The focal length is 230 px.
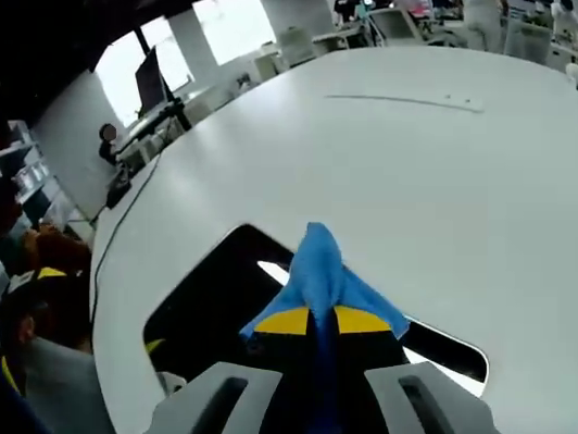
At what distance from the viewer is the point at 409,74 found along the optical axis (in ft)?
1.24

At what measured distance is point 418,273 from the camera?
126mm

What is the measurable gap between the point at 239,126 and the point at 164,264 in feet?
1.12

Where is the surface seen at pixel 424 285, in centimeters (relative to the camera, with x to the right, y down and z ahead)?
(8.2, 4.3, 11.9)

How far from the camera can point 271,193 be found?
0.24 meters

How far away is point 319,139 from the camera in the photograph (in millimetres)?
288

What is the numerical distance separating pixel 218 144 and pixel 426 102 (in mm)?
383

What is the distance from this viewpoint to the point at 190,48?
136.62 inches

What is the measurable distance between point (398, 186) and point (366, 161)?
0.171ft

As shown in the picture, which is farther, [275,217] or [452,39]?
[452,39]

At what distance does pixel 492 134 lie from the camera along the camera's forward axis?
173 mm

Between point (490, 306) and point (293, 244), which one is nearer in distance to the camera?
point (490, 306)

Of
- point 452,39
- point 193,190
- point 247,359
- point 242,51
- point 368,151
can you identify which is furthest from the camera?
point 242,51

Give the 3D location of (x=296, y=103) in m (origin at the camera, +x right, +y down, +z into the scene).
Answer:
(0.011, -0.234, 0.436)

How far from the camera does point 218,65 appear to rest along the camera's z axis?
3917 mm

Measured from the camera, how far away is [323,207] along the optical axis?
0.20 meters

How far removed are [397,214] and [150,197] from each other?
43.2cm

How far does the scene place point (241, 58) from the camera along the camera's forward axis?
4035 millimetres

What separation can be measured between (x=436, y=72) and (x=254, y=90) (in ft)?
1.98

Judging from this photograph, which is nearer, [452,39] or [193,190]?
[193,190]

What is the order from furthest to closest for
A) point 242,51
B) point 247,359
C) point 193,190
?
point 242,51 > point 193,190 > point 247,359

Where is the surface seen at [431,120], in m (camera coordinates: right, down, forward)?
(0.179, -0.122, 0.231)

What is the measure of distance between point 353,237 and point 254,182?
15.0 centimetres
